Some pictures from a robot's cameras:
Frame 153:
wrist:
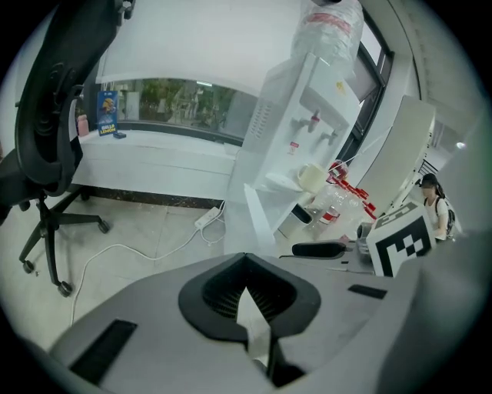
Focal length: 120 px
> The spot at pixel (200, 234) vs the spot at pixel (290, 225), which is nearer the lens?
the spot at pixel (200, 234)
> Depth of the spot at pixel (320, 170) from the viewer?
343 millimetres
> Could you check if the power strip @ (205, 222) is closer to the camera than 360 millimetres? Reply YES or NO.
NO
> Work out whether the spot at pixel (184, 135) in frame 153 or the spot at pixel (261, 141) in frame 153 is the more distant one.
the spot at pixel (184, 135) in frame 153
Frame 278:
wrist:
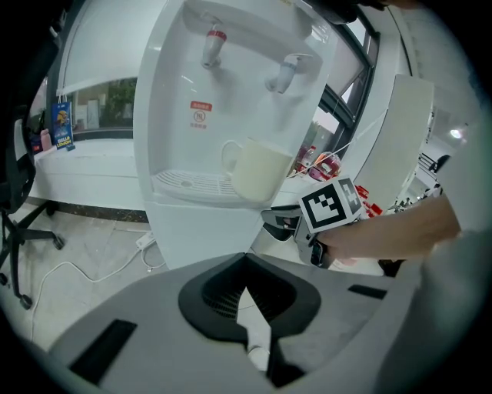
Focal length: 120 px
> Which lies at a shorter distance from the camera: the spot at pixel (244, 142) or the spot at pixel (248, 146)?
the spot at pixel (248, 146)
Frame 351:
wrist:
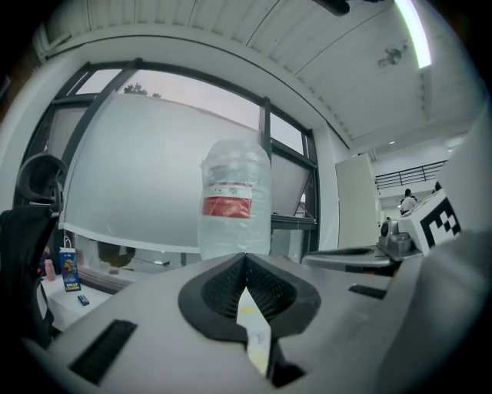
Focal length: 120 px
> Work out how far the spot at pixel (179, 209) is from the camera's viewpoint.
720 millimetres
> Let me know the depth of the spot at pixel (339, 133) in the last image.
1554 millimetres
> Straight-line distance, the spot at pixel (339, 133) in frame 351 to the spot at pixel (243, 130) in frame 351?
1827 millimetres
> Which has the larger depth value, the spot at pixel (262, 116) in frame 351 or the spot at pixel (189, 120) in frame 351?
the spot at pixel (262, 116) in frame 351
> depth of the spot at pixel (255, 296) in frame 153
86 millimetres
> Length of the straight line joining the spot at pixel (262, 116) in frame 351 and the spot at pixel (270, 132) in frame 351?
234 millimetres
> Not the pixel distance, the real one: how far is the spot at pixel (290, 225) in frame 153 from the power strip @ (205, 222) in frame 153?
559 millimetres
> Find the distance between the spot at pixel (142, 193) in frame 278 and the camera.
178 millimetres
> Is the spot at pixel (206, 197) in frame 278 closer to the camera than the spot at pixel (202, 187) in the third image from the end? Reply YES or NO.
YES
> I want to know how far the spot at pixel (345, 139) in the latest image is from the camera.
1636 millimetres
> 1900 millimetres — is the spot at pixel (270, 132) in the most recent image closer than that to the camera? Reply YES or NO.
YES
